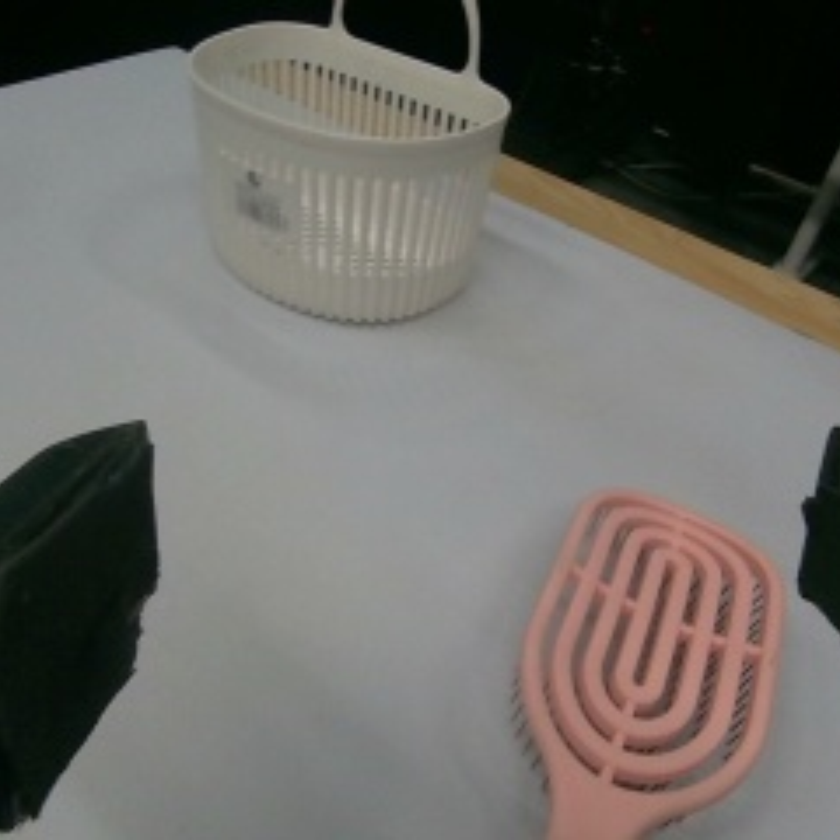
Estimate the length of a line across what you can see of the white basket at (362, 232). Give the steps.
Actual size: about 14.1 cm
Edges: (204, 177), (497, 147)
Size in pixels = sqrt((497 - 204)^2 + (177 - 147)^2) = 295 px
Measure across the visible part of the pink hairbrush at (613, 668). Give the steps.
Actual size: about 7.3 cm
Edges: (522, 652), (770, 697)
Size in pixels = sqrt((770 - 522)^2 + (697 - 652)^2) = 252 px
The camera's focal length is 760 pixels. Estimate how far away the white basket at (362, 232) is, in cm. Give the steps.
Depth = focal length * actual size / size in pixels = 760 * 14.1 / 295 = 36.3 cm
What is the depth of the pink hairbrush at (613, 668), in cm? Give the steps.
Depth = focal length * actual size / size in pixels = 760 * 7.3 / 252 = 22.0 cm
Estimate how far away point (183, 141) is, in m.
0.52
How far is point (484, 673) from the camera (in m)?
0.26
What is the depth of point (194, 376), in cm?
34.9
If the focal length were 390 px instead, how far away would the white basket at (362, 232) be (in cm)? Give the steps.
Depth = focal length * actual size / size in pixels = 390 * 14.1 / 295 = 18.6 cm
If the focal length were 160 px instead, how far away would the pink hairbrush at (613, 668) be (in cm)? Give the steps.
Depth = focal length * actual size / size in pixels = 160 * 7.3 / 252 = 4.6 cm
